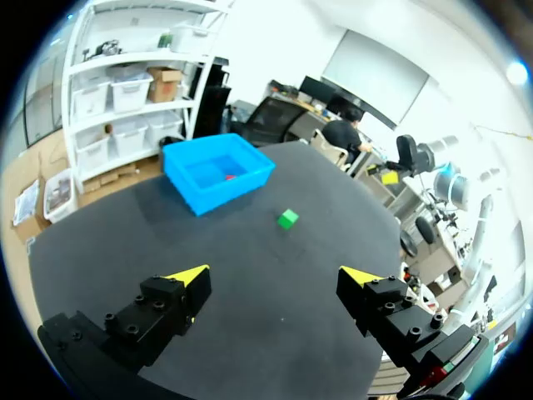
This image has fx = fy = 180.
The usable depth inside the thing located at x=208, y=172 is 6.8cm.
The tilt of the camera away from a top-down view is 51°.
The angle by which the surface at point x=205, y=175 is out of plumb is 88°.
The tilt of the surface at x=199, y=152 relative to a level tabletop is 85°.
